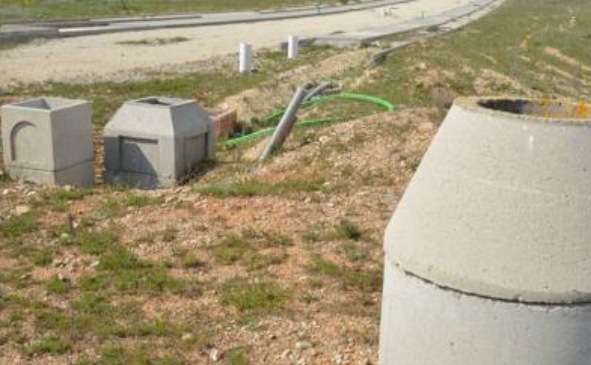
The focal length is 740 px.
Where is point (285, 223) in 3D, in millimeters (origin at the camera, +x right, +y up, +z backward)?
(-107, -472, -8455)

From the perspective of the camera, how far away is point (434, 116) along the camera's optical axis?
12.2 m

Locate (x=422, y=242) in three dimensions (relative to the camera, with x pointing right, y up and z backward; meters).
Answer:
(0.70, -0.33, -4.02)

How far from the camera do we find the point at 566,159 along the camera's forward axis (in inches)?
151

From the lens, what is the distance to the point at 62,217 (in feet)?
29.1

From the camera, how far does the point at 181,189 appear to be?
32.2ft

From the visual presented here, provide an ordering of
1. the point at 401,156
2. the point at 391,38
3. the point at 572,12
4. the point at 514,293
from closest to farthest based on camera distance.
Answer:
1. the point at 514,293
2. the point at 401,156
3. the point at 391,38
4. the point at 572,12

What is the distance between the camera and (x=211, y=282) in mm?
6908

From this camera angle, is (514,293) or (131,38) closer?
(514,293)

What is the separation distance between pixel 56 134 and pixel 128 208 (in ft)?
6.39

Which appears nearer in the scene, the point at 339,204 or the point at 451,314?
the point at 451,314

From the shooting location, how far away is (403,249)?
412 cm

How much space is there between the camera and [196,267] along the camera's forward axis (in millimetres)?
7311

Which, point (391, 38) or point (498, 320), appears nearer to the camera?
point (498, 320)

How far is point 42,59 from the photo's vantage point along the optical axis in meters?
24.5

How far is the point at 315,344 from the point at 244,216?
10.9 feet

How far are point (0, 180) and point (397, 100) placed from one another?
8015mm

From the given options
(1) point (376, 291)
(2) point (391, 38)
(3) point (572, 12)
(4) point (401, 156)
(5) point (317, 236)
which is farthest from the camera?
(3) point (572, 12)

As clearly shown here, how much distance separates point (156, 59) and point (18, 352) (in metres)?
20.2

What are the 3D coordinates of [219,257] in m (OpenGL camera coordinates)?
(-0.76, -0.75, -7.52)

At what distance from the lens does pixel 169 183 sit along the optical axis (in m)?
10.9

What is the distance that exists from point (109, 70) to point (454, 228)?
19819 mm

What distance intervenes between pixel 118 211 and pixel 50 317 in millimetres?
2981
